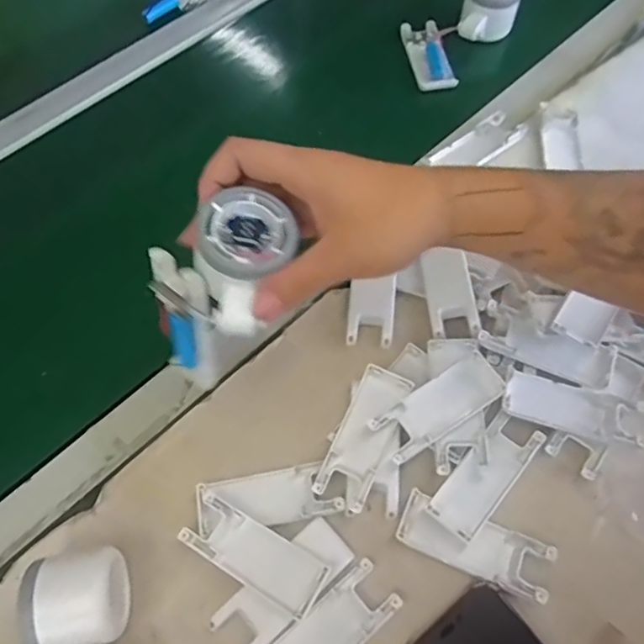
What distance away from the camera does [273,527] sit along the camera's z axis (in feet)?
1.359

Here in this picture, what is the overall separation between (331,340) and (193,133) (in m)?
0.397

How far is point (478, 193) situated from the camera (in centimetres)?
32.9

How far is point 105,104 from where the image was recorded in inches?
27.70

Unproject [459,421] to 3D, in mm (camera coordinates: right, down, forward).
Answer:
(103, 75, 427)

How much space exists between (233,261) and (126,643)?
0.885 feet

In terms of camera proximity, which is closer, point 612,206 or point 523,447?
point 612,206

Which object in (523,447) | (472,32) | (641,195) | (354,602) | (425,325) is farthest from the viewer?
(472,32)

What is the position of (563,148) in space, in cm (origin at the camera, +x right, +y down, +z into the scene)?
(23.8, -17.1, 56.2)

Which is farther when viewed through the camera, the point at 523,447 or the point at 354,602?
the point at 523,447

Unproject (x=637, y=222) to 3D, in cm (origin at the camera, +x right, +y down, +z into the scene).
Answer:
(17.3, -5.5, 31.2)

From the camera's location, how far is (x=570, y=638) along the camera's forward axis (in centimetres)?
38.1

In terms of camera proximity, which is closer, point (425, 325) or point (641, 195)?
point (641, 195)

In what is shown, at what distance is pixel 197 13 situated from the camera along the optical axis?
2.293 feet

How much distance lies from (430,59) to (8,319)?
0.582 m

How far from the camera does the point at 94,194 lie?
0.737 metres

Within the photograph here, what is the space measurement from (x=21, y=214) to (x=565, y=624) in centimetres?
70.9

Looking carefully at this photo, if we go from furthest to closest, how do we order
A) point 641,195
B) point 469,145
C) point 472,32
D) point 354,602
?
point 472,32 → point 469,145 → point 354,602 → point 641,195

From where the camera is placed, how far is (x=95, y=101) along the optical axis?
0.677 meters

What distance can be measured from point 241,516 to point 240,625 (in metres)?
0.070

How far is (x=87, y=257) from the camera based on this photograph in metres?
0.746

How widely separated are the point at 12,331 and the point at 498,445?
1.910 ft

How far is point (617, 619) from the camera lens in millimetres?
386
